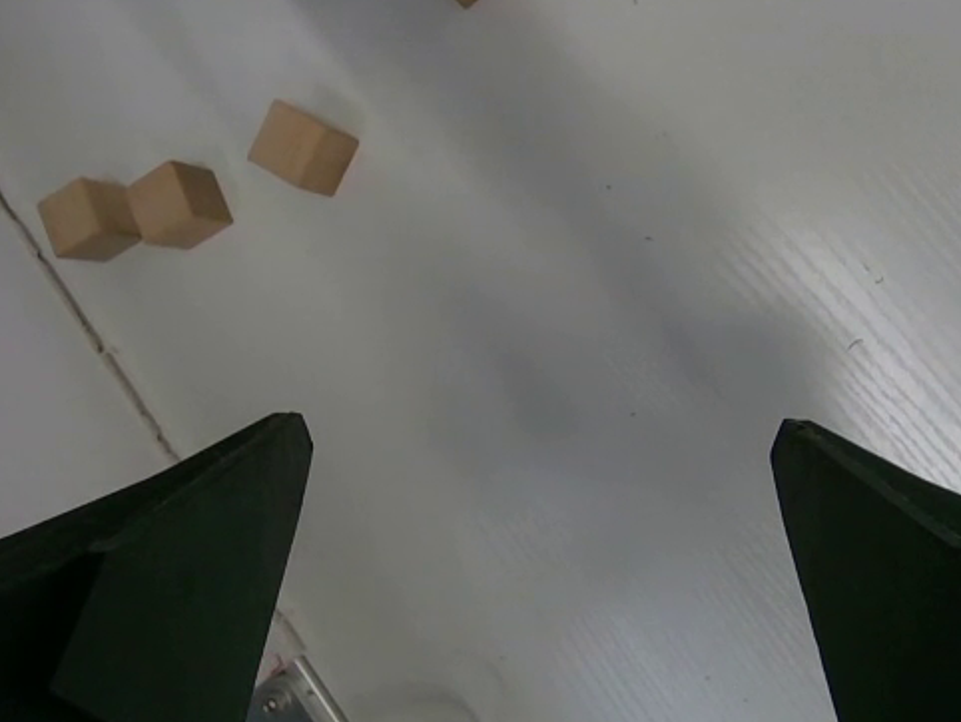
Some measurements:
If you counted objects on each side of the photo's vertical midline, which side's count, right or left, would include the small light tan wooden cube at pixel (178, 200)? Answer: left
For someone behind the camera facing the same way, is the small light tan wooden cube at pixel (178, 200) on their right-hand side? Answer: no
